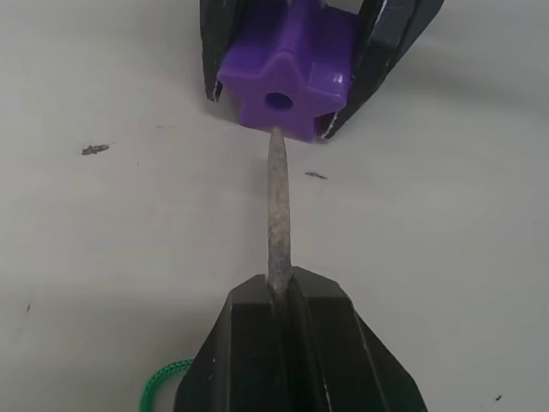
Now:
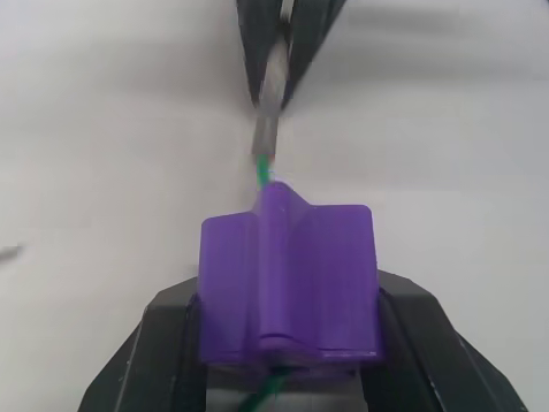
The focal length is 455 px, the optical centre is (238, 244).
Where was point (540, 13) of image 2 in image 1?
out of view
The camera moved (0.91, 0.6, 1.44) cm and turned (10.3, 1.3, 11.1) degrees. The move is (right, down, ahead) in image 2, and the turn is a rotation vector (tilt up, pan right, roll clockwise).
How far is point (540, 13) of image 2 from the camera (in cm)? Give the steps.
In image 1: out of view, so can't triangulate
Depth ≈ 15.9 cm
